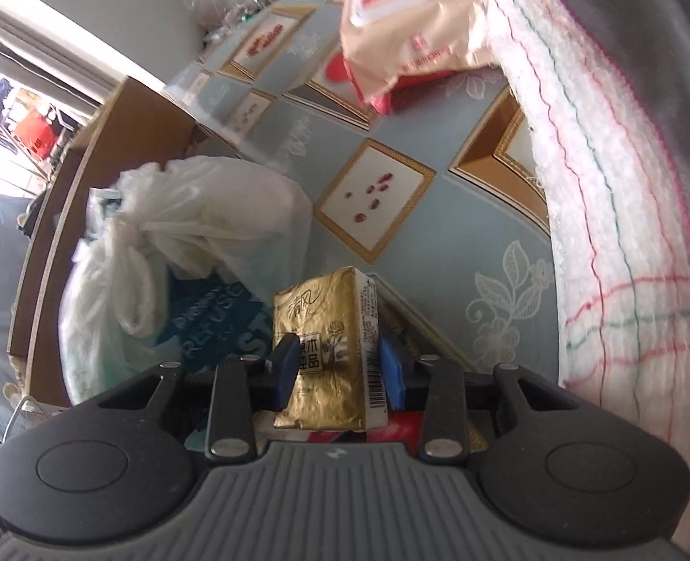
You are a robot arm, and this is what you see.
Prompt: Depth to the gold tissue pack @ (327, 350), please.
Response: From the lens, the gold tissue pack @ (327, 350) is about 137 millimeters away.

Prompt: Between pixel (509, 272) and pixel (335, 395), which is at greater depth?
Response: Between pixel (335, 395) and pixel (509, 272), the one that lies farther from the camera is pixel (509, 272).

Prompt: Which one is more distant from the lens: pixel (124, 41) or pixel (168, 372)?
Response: Between pixel (124, 41) and pixel (168, 372), the greater distance from the camera belongs to pixel (124, 41).

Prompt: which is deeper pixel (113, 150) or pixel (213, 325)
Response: Comparing pixel (213, 325) and pixel (113, 150), the more distant object is pixel (113, 150).

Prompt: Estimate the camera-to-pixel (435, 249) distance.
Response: The z-distance from the camera to pixel (435, 249) is 202 millimeters.

